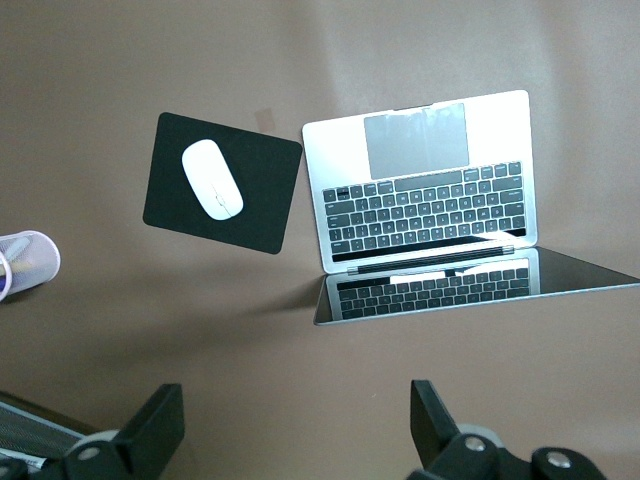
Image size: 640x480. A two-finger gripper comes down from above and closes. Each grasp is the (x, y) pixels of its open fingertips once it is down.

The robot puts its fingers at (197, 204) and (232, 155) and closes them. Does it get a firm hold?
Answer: Yes

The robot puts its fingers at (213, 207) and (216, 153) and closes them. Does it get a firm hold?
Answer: No

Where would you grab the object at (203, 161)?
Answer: [[191, 191], [238, 169]]

